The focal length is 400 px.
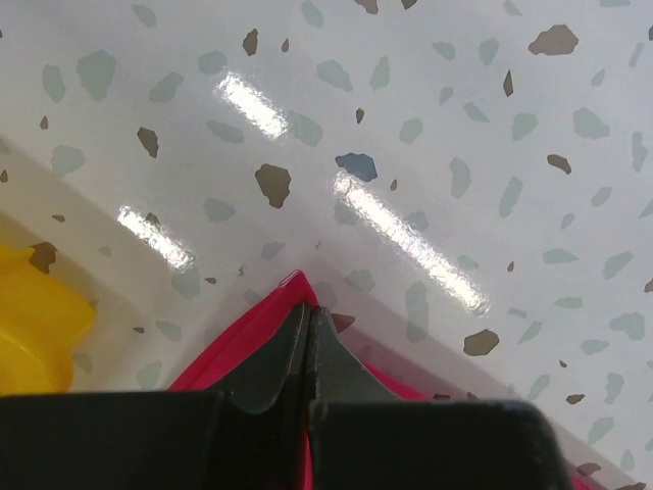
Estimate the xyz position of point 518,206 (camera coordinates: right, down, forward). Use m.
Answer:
(0.089, -0.020, 0.190)

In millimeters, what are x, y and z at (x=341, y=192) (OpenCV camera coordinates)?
(4, -25, 181)

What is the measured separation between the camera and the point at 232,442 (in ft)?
0.13

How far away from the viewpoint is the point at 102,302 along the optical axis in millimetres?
182

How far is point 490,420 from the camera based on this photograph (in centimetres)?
3.3

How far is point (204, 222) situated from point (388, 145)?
90 mm

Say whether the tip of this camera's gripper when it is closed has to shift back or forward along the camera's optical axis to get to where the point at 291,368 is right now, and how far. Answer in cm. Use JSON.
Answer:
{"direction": "back", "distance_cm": 6.0}

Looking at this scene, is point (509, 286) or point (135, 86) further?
point (509, 286)

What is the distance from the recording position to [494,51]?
0.571 feet

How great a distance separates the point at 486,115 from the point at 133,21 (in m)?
0.16

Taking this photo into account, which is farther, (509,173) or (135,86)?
(509,173)

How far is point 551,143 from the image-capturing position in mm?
185

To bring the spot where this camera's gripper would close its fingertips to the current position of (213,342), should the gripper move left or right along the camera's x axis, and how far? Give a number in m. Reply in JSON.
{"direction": "left", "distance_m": 0.044}

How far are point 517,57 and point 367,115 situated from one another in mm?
72

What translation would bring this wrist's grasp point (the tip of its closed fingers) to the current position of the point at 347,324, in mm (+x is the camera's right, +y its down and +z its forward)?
(15, 13, 47)

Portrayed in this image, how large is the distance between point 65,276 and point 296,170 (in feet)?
0.38

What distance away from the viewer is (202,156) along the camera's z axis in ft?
0.57

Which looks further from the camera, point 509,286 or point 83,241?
point 509,286

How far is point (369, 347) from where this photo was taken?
198mm

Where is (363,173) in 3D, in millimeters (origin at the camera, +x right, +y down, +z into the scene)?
(14, -34, 180)

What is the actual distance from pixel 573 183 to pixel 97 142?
8.59 inches

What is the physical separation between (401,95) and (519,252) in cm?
9.5

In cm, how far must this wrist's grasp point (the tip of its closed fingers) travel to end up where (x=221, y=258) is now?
5.9

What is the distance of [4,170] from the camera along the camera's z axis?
167mm

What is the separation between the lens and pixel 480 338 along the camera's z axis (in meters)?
0.20
